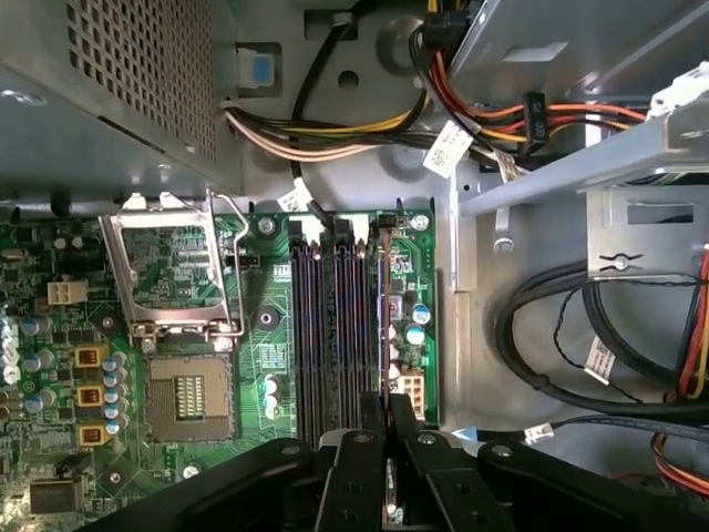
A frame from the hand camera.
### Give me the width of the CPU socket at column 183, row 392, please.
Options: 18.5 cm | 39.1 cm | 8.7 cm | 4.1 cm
4.1 cm

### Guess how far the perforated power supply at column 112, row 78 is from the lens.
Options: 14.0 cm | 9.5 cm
9.5 cm

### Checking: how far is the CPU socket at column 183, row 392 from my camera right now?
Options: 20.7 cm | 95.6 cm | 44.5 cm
20.7 cm

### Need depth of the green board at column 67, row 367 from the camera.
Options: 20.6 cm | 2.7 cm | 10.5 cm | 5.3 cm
20.6 cm

